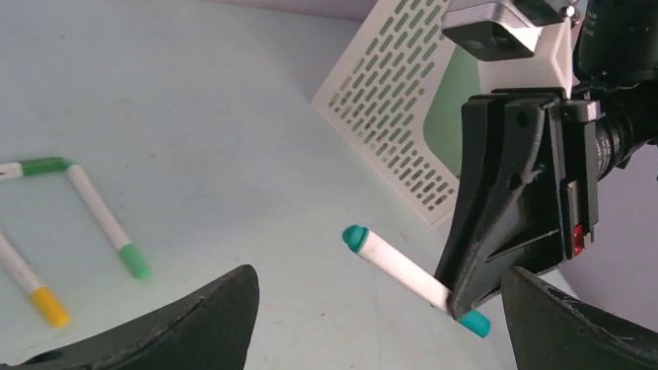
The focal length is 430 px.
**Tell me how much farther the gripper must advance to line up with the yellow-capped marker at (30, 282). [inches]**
3.3 inches

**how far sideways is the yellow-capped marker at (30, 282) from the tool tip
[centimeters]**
25.7 centimeters left

